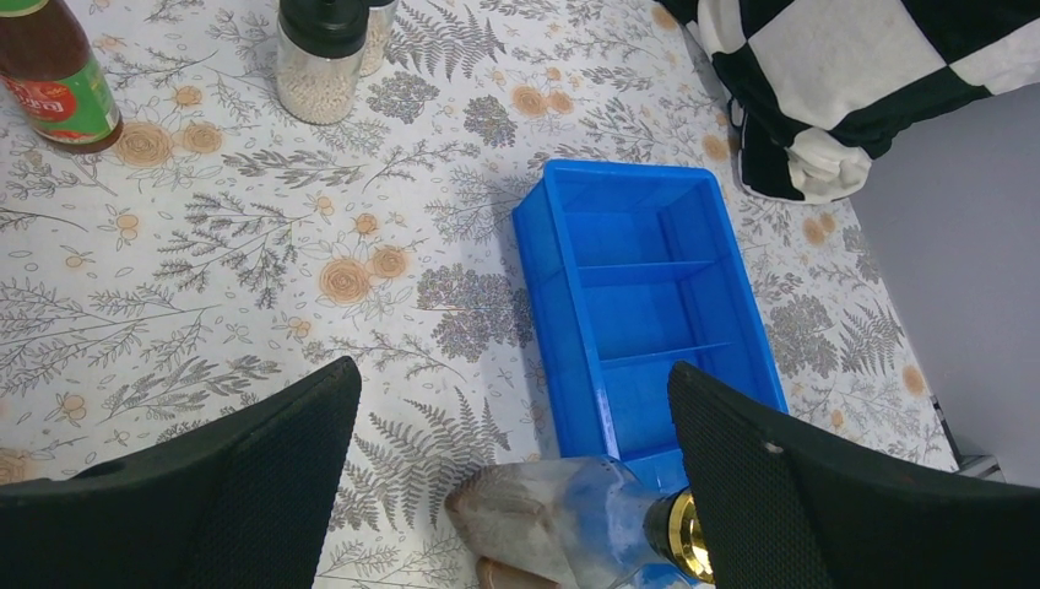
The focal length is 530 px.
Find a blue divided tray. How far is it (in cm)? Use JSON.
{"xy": [608, 309], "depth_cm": 52.5}
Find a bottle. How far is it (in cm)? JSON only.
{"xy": [52, 76], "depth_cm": 31.2}
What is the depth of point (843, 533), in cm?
6.8
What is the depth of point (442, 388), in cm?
43.7
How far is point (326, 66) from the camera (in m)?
0.400
